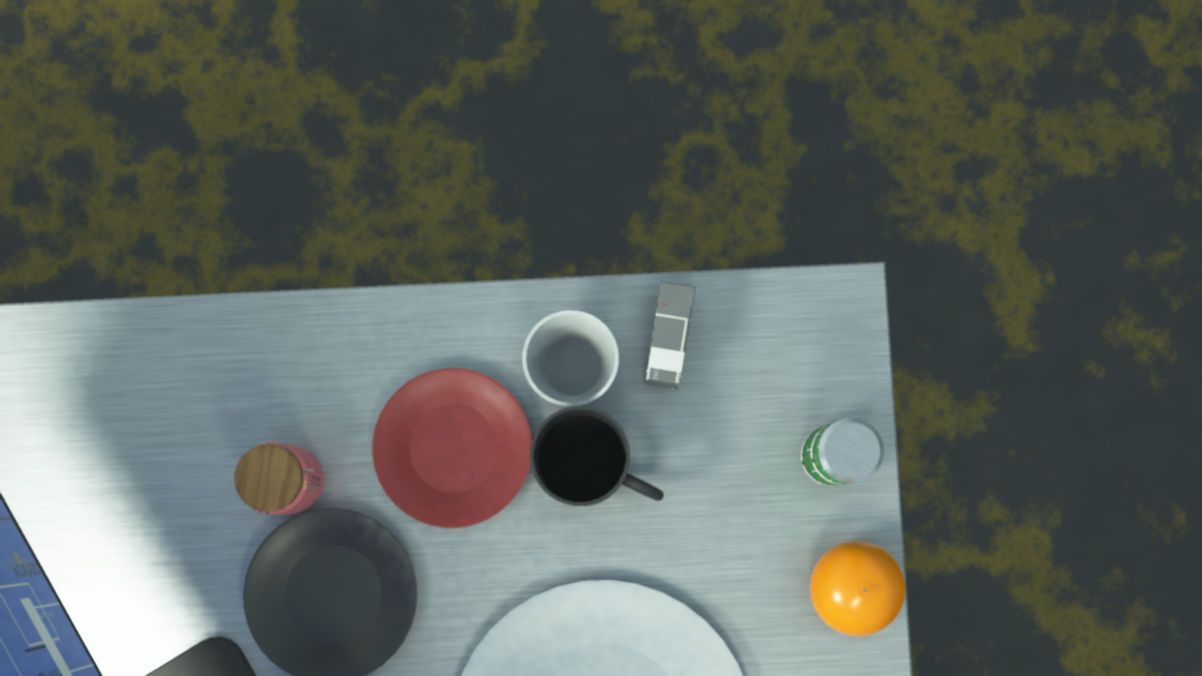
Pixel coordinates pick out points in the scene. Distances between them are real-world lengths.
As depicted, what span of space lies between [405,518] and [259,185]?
787 millimetres

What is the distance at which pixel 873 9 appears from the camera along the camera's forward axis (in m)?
2.148

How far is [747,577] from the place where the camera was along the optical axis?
4.818ft

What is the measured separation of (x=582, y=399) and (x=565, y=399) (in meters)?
0.022

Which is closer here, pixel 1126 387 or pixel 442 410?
pixel 442 410

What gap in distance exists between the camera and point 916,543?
207.8cm

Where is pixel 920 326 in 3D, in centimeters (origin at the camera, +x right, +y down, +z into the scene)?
(40.3, -1.5, 210.6)

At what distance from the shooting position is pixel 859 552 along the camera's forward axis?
1409 mm

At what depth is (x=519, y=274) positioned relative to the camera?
2115 millimetres

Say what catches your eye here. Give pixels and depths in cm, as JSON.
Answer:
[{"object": "mug", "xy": [583, 457], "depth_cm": 147.6}, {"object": "plate", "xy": [452, 448], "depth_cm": 147.7}]

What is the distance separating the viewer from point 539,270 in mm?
2115

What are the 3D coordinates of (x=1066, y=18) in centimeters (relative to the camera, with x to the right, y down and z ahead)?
(59.8, -41.1, 214.5)

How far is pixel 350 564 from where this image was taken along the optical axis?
4.814 feet

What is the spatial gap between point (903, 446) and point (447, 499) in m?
0.806

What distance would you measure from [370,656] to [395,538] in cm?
10.4

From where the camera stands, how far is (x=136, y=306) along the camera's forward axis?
1.496 metres

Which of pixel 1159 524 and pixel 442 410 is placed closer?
pixel 442 410
